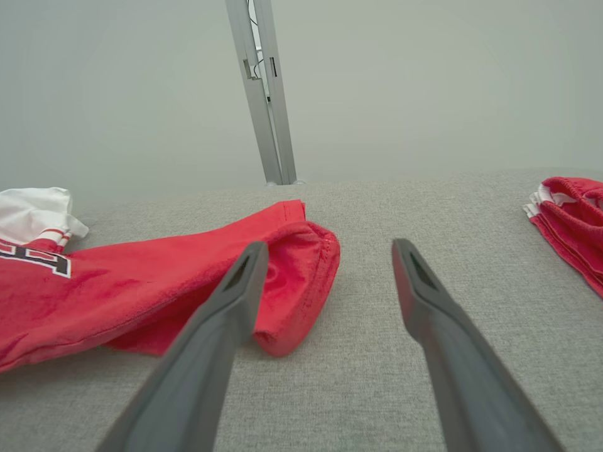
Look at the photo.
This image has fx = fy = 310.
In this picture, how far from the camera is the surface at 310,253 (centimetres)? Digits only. 20.1
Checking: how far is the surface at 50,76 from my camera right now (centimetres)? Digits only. 66.5
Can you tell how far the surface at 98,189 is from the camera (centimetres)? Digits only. 81.3
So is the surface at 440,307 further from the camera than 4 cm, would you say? yes
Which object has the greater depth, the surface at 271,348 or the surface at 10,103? surface at 10,103
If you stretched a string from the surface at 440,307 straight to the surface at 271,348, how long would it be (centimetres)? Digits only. 13.7
